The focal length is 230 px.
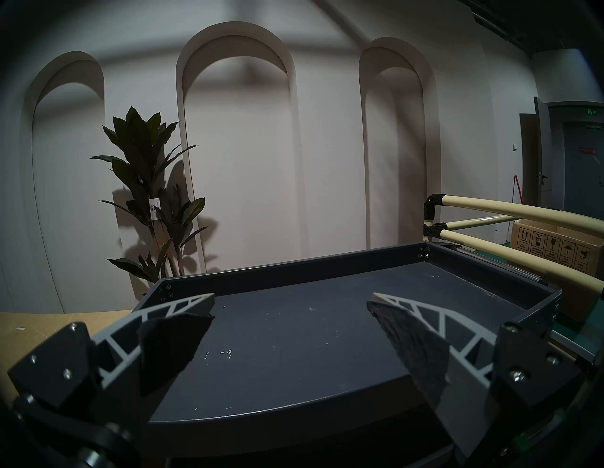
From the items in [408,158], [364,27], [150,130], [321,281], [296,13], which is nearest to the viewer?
[321,281]

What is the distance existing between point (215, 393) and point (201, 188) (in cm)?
169.3

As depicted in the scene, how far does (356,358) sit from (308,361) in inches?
2.52

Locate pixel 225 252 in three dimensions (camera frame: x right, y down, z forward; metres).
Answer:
(-0.600, 0.157, 1.851)

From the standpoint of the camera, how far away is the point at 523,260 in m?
0.389

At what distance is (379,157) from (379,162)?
0.155ft

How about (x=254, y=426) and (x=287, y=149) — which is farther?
(x=287, y=149)

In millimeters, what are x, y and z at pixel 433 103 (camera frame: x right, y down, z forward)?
(1274, -1230, 1970)

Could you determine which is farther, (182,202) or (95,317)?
(182,202)

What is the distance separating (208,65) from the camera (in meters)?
1.559

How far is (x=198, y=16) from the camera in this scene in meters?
1.293

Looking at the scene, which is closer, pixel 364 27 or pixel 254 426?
pixel 254 426

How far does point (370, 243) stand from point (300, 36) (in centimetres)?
183.2

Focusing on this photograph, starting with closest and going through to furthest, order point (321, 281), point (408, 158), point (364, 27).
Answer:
point (321, 281), point (364, 27), point (408, 158)

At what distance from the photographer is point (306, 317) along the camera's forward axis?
1.325 ft

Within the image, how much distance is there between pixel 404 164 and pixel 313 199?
1.078 m

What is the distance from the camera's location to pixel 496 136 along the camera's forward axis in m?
2.401

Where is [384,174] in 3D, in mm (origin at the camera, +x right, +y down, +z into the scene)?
(807, -548, 2114)

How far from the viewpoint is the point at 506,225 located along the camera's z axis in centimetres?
268.1

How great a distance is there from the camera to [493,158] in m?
2.213

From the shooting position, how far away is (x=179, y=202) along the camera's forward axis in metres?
1.446

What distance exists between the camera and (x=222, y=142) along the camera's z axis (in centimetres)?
169.7

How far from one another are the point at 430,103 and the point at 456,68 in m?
0.517
